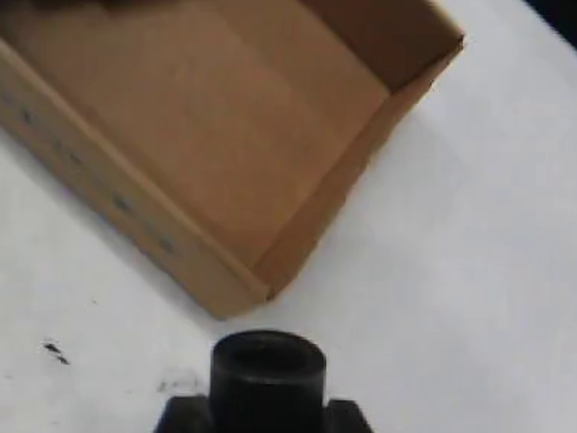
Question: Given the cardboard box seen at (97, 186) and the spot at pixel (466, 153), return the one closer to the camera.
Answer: cardboard box seen at (97, 186)

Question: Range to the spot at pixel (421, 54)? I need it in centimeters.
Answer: 29.8

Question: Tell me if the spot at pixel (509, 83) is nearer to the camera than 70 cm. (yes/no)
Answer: Yes.

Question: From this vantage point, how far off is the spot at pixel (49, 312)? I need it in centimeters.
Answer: 24.8

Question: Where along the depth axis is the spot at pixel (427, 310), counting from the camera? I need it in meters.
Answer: 0.321

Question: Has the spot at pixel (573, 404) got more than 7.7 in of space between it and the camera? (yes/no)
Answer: Yes.

